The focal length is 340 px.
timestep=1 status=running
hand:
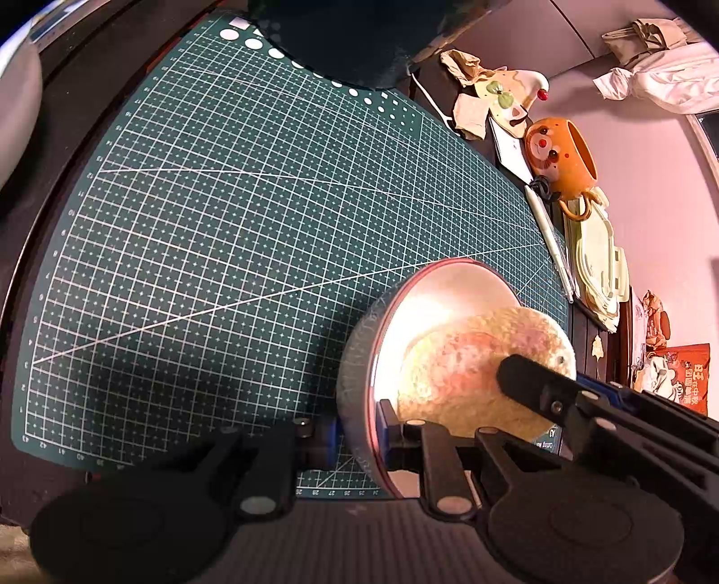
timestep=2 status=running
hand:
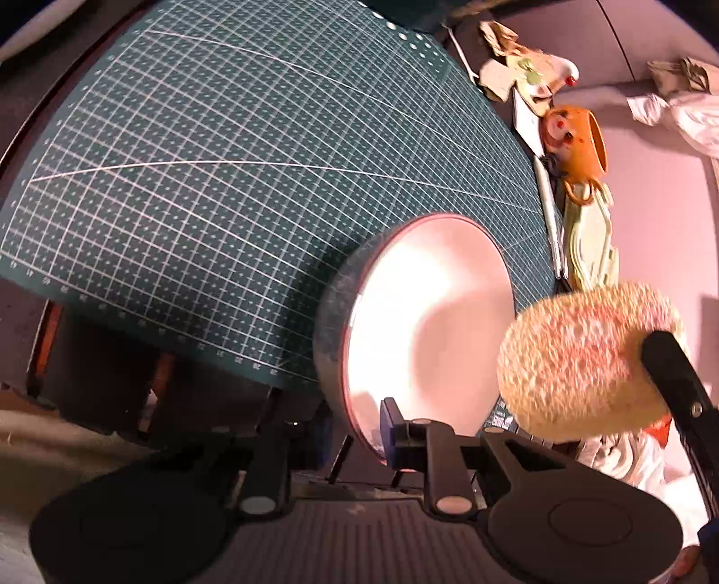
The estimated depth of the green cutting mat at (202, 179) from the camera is 14.4 centimetres.
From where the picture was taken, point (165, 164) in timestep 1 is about 12.9 centimetres away.
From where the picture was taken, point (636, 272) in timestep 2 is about 94.3 centimetres away.
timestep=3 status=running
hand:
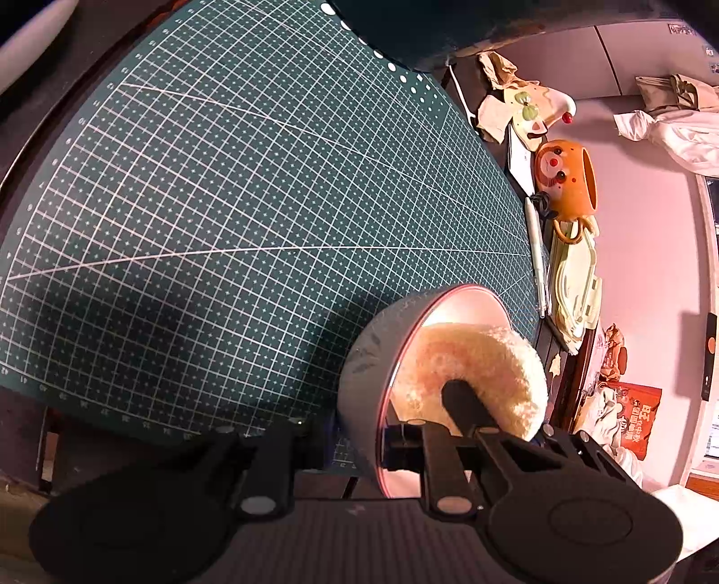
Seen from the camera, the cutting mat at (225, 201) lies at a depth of 13.1 centimetres.
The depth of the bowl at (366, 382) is 11.9 centimetres.
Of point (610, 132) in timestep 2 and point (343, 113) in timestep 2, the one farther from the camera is point (610, 132) in timestep 2.
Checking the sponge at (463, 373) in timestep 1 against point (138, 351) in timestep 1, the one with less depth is point (138, 351) in timestep 1.
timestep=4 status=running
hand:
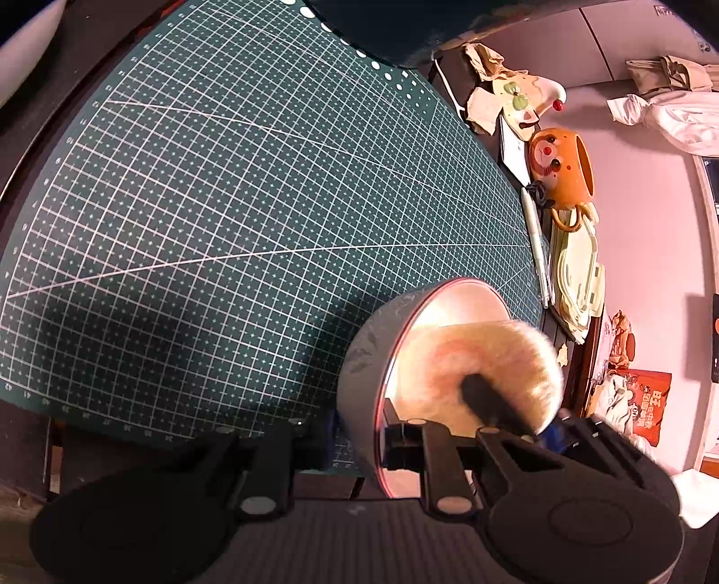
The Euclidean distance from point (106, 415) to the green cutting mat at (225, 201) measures 10.9 centimetres.
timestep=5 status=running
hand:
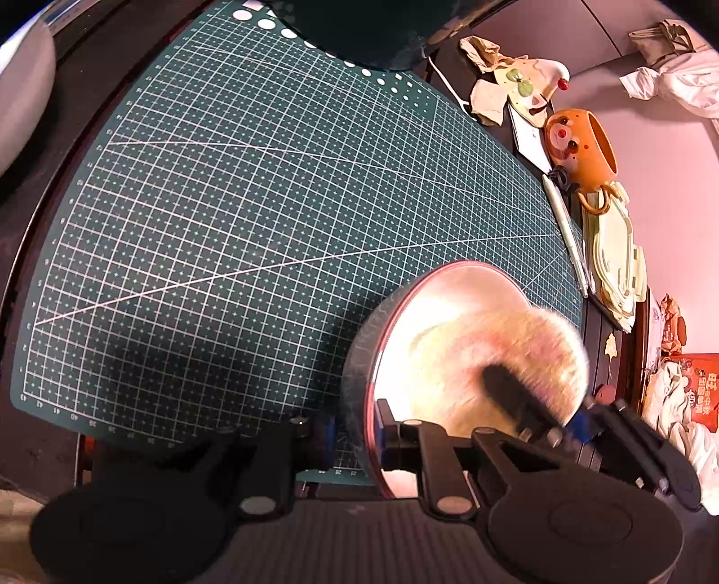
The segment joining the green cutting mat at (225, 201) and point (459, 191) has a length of 16.6 centimetres.
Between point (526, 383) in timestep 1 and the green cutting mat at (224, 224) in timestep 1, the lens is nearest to point (526, 383) in timestep 1.
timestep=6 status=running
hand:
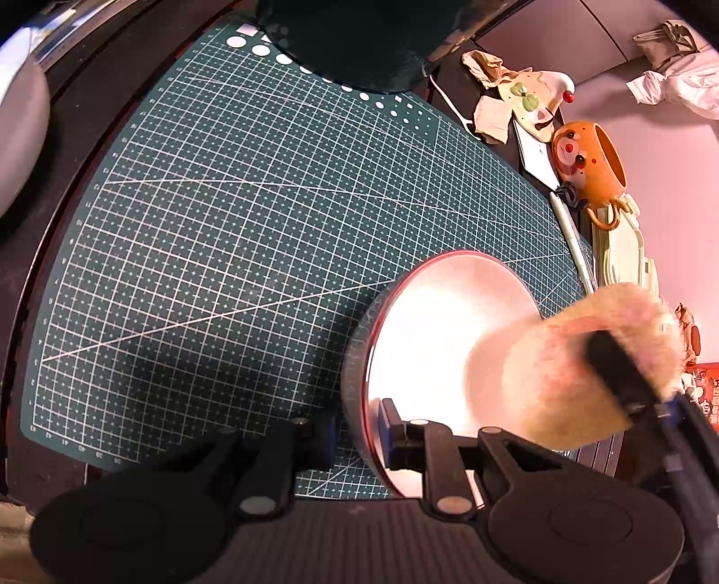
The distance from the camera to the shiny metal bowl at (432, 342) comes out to 15.3 centimetres.
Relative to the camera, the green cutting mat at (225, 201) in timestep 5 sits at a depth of 14.5 centimetres.
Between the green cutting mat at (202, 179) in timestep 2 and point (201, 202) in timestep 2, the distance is 1.2 centimetres.
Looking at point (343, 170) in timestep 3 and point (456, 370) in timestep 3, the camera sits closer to point (456, 370) in timestep 3.
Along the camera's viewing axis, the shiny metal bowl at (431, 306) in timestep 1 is 16.2 centimetres out.
